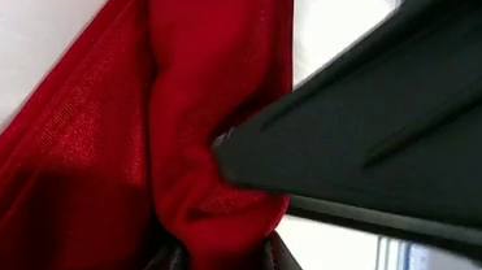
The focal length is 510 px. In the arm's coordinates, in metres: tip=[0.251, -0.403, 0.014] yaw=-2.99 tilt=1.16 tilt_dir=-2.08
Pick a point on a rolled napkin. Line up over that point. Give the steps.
Rolled napkin: at (218, 99)
Where the gripper would land: (219, 242)
Gap right in the image ≈ -0.017 m
Gap up in the image ≈ 0.040 m
Image right, in the arm's axes = (cos(yaw), sin(yaw)) = (cos(-2.99), sin(-2.99)) = (-0.989, -0.151)
Image up, in the arm's axes = (-sin(yaw), cos(yaw)) = (0.151, -0.989)
Move = gap right × image right + gap up × image up = -0.017 × (-0.989, -0.151) + 0.040 × (0.151, -0.989) = (0.023, -0.037) m
Goal = tip + move = (0.251, -0.403) + (0.023, -0.037) = (0.274, -0.440) m
Distance to move = √(0.023² + (-0.037)²) = 0.044 m
Lined up before moving (within 0.02 m)? 0.044 ≥ 0.02, so no
